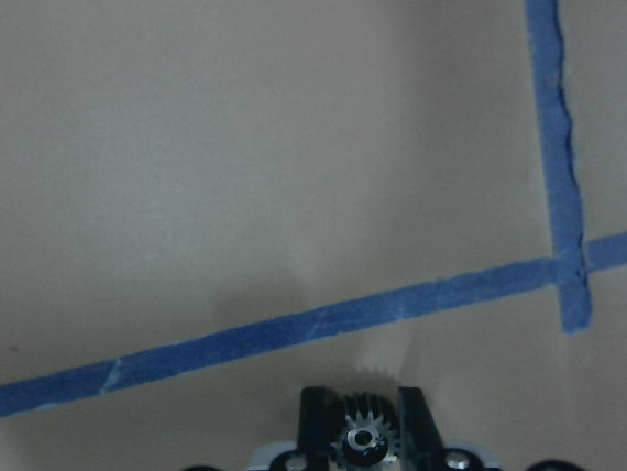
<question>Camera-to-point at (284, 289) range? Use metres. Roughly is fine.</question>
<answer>0.15</answer>
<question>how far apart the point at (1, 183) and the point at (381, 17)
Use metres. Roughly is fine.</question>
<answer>0.11</answer>
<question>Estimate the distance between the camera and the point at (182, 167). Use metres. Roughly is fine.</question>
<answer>0.14</answer>
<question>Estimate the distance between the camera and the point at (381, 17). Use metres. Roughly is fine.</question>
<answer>0.13</answer>
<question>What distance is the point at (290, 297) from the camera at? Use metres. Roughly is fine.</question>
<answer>0.15</answer>
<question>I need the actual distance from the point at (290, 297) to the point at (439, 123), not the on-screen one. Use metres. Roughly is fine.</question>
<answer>0.06</answer>
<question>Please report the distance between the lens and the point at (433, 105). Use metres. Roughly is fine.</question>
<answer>0.14</answer>
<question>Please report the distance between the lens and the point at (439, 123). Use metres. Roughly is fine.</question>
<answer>0.14</answer>
